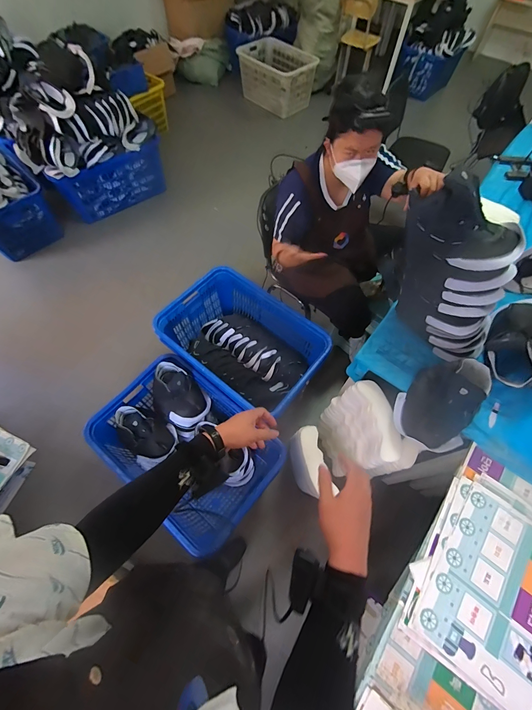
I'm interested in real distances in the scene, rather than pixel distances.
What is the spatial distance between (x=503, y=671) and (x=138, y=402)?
150.0 cm

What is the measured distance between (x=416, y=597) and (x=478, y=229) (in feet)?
2.958

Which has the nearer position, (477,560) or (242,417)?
(242,417)

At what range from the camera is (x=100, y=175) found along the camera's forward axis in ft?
7.164

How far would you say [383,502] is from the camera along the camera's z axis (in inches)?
62.62

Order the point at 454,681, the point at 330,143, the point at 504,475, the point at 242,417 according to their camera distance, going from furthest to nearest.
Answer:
the point at 330,143 → the point at 504,475 → the point at 454,681 → the point at 242,417

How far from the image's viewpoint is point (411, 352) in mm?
1036

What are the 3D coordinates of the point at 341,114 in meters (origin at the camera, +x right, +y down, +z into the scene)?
(0.246, -0.784, 0.977)

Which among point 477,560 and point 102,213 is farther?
point 102,213

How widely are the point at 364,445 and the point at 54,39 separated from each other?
2907mm

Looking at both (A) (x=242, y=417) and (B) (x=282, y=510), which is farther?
(B) (x=282, y=510)

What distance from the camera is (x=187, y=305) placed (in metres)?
1.569

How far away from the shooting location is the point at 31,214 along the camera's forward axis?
2128mm

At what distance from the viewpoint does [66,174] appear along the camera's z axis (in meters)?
2.023

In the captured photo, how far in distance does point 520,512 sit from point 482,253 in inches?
27.51

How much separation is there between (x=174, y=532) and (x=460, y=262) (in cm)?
128.7

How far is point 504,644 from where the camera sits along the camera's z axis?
69.1 centimetres

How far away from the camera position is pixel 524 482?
853 millimetres

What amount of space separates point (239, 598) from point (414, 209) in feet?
5.509

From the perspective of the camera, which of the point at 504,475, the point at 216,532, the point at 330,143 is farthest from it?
the point at 216,532

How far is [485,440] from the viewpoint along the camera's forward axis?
89.1 cm

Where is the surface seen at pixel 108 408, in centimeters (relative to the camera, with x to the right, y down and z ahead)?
(-70.3, 23.8, 133.6)

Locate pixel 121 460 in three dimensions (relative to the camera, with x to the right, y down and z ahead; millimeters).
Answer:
(-633, 462, 1311)
